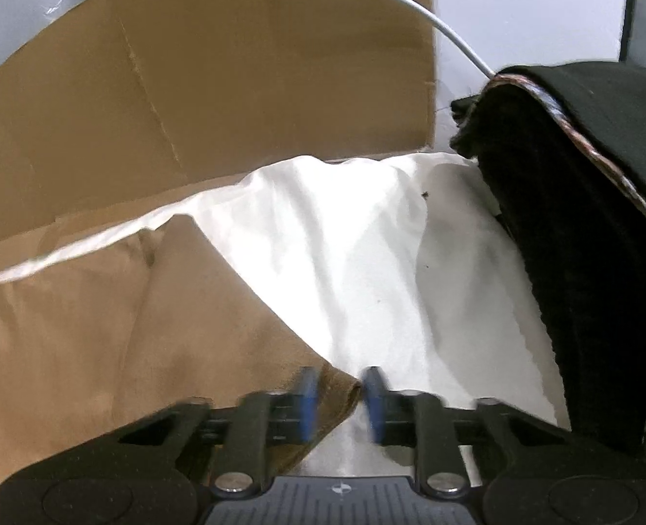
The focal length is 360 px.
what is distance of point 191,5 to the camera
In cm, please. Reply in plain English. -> 20.7cm, roughly.
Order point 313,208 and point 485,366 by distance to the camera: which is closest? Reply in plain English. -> Point 485,366 is closer to the camera.
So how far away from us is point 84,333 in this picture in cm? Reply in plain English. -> Roughly 19.4cm.
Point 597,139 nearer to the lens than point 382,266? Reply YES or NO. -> YES
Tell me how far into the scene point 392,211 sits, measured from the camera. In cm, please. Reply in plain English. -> Somewhere near 21.1cm.
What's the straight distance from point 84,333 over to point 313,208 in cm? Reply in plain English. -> Straight line: 16.8cm.
